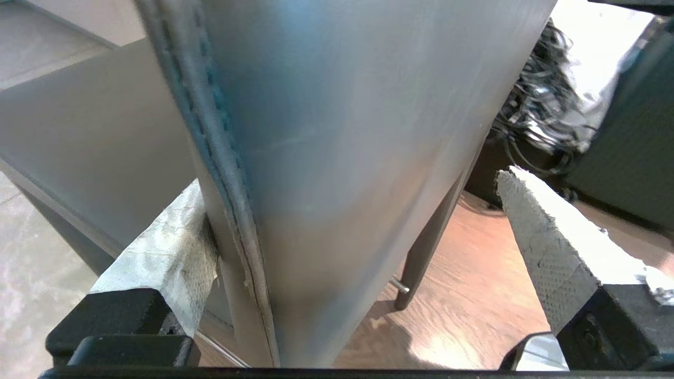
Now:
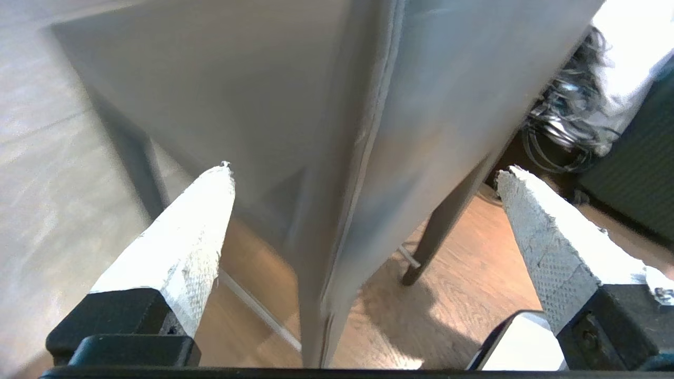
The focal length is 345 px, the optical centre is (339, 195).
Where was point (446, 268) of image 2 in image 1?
[447, 291]
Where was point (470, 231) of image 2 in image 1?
[466, 248]
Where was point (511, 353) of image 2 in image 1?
out of view
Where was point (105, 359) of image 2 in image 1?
on the gripper
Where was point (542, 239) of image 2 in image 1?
on the gripper
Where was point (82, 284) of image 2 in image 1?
out of view
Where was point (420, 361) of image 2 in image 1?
out of view
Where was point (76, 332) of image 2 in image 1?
on the gripper
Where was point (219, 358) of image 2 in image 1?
out of view
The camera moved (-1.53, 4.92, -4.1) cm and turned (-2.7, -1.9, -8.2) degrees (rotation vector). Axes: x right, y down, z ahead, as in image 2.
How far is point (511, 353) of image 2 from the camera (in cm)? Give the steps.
Same point in image 1: out of view, so can't triangulate
Depth ≈ 49.2 cm
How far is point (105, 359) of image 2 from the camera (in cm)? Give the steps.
Same point in image 1: it moves with the camera, so can't triangulate
Depth ≈ 6.2 cm
